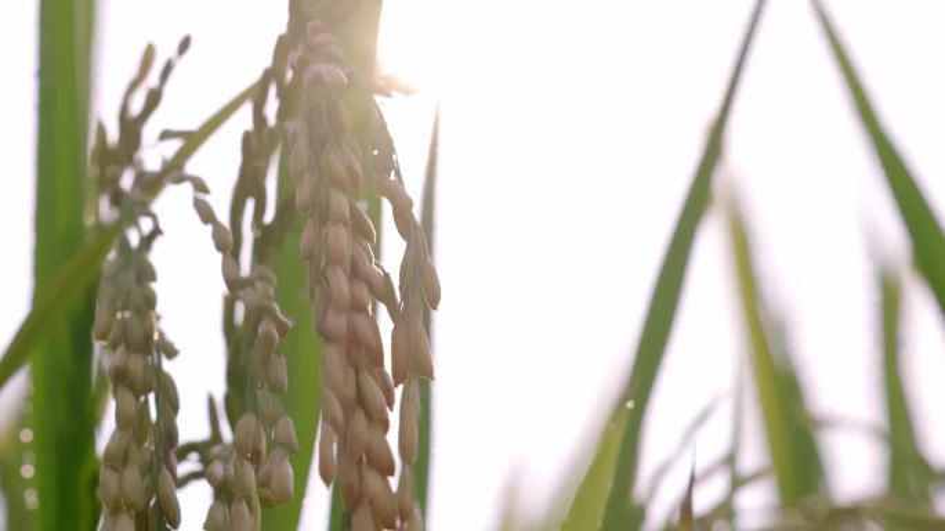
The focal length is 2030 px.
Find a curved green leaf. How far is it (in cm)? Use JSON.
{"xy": [774, 383], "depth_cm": 36.3}
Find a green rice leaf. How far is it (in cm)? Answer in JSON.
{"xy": [427, 320], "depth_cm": 28.8}
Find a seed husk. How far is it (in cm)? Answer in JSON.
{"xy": [399, 351], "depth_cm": 22.2}
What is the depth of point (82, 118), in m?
0.291
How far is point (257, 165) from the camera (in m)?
0.264
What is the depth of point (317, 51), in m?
0.236
